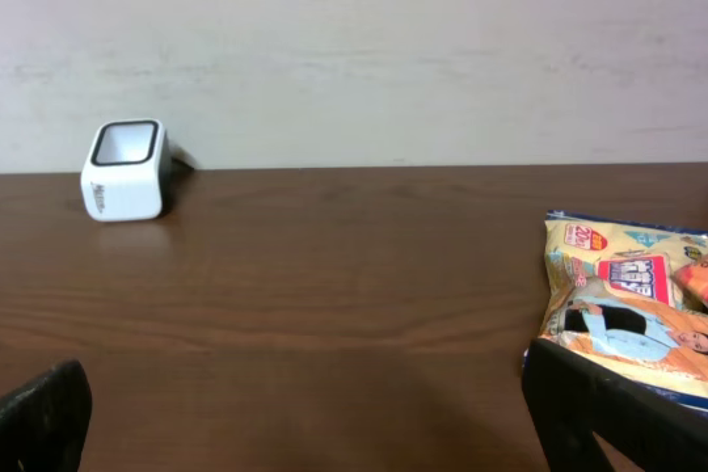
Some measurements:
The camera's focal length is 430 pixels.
Relative to the gripper, the snack bag located at (632,255) is on the right.
In the pointing direction, the distance still to close between the jaws and the snack bag located at (632,255) is nine inches.
